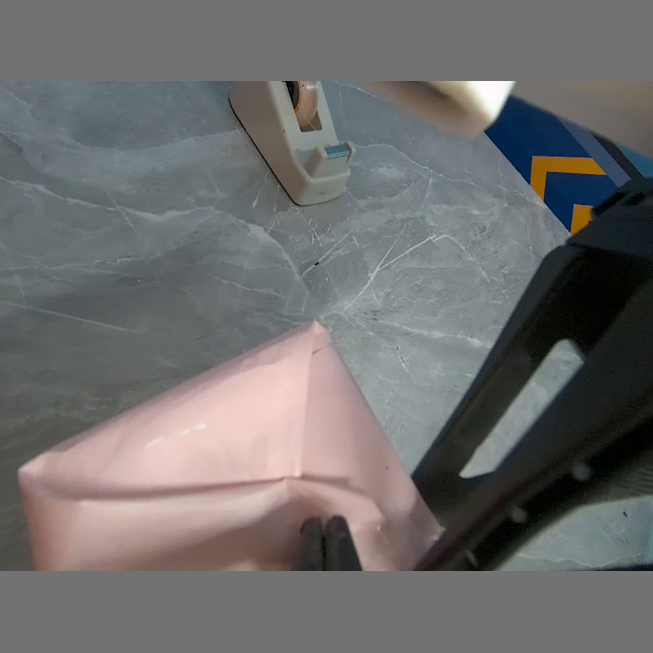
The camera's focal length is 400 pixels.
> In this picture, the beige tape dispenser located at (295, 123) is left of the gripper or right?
Left
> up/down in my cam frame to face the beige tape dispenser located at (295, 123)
Up
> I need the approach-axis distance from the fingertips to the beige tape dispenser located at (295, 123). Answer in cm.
Around 27.5 cm
